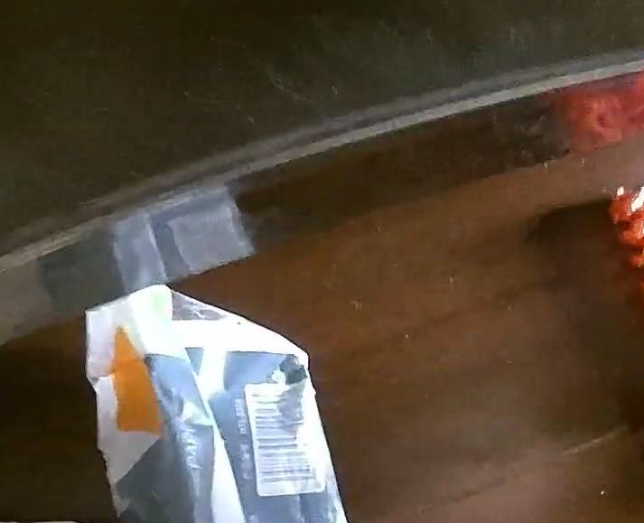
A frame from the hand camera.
Range to the spot at (x=301, y=262)? Round it.
Approx. 21 cm.

Is the spot at (x=411, y=506) nearer than 30 cm to the camera or not? (Y/N)
Y.

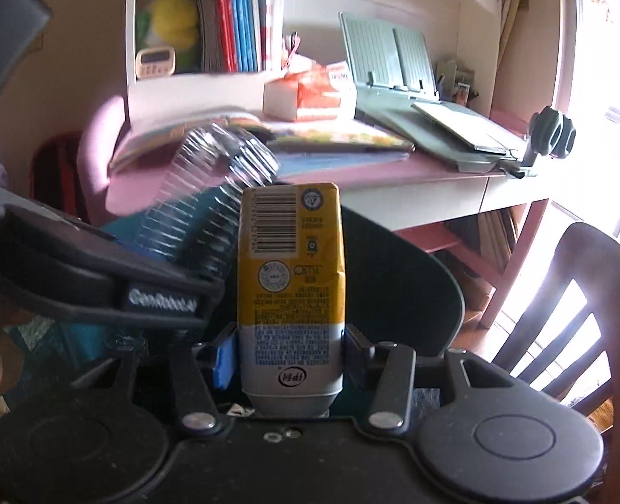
Range to the spot at (x=395, y=183)? Round it.
Approx. 37 cm.

Is the spot at (x=525, y=105) nearer than 130 cm to the camera or not? (Y/N)
Y.

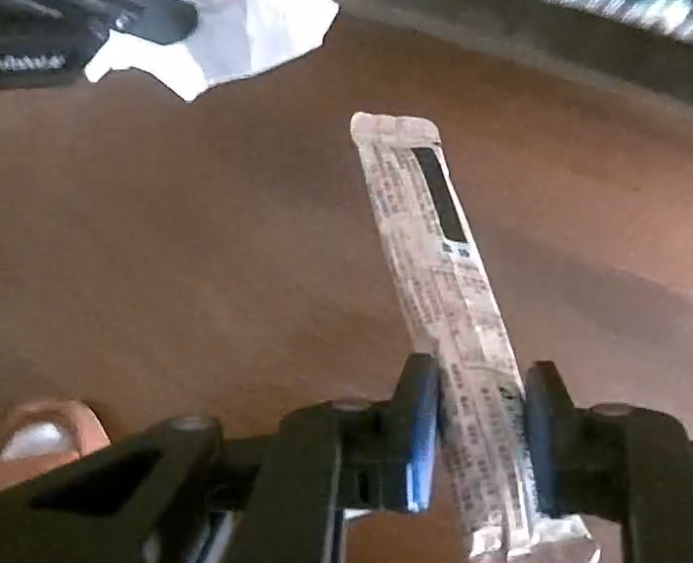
Range to the spot at (x=448, y=406)? Round it.
Approx. 13 cm.

Is the spot at (x=61, y=370) nearer than 30 cm to the camera or not? (Y/N)
N.

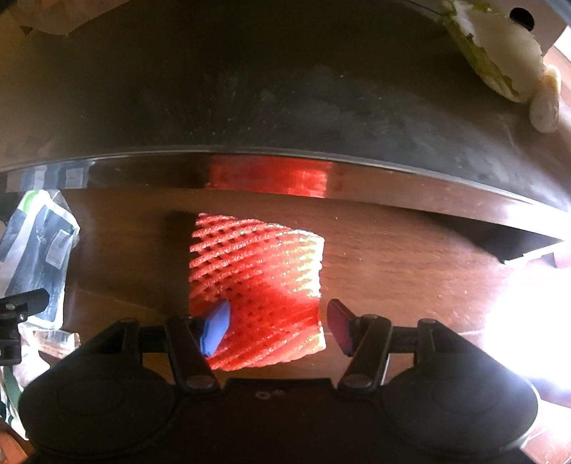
Range to the spot at (x=262, y=169)? Round it.
Approx. 9 cm.

Is the spot at (x=270, y=122) nearer than 4 cm to the camera or not? (Y/N)
N.

